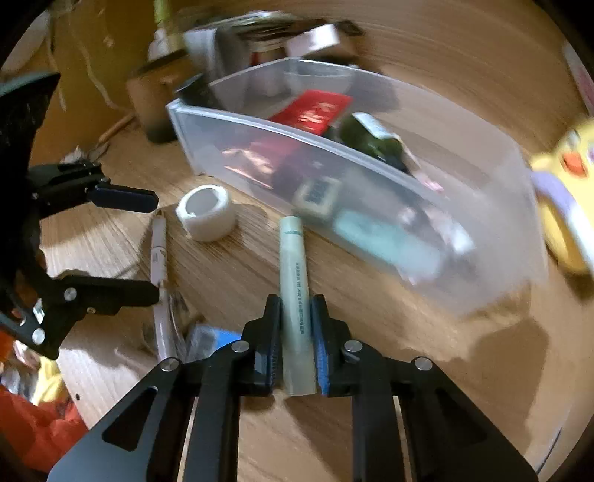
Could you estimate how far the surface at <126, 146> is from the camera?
Roughly 264 millimetres.
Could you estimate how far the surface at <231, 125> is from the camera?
Roughly 117 millimetres.
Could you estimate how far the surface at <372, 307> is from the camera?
Roughly 126 millimetres.
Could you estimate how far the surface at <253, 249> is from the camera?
Roughly 152 millimetres.
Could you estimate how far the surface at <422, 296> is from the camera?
Roughly 127 millimetres.
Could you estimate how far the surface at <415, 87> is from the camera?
Roughly 150 millimetres.
